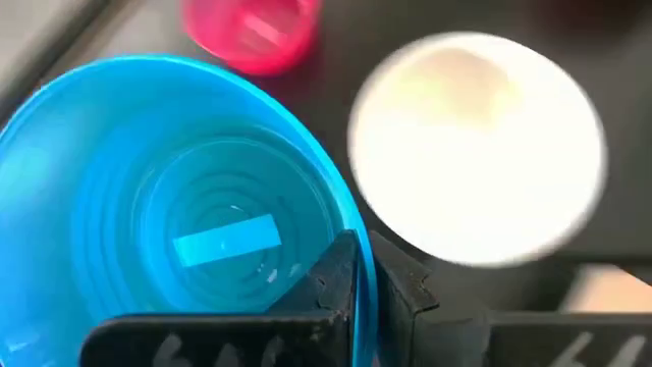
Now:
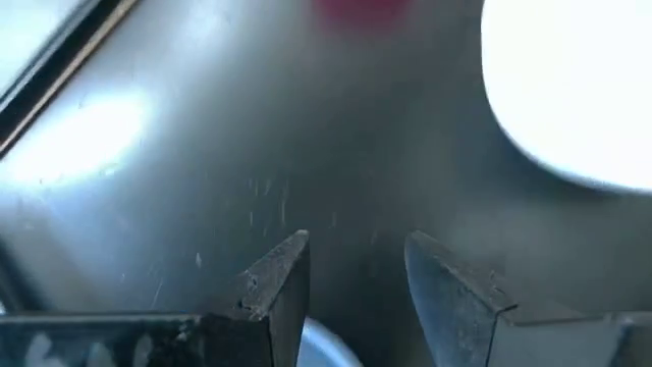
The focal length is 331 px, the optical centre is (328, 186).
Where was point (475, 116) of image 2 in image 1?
hidden
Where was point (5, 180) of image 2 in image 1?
out of view
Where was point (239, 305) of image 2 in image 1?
on the gripper
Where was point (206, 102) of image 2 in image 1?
hidden
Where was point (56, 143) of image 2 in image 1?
out of view
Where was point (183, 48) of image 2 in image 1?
hidden
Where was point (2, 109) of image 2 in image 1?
out of view
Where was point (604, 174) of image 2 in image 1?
[439, 251]
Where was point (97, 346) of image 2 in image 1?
on the gripper
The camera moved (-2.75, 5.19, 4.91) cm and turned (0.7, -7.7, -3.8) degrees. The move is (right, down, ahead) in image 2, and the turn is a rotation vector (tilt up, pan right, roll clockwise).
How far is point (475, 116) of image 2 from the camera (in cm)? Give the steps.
In image 1: hidden, so can't triangulate
Depth ≈ 22.6 cm
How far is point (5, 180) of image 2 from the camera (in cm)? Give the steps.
In image 1: out of view, so can't triangulate
Depth ≈ 31.7 cm
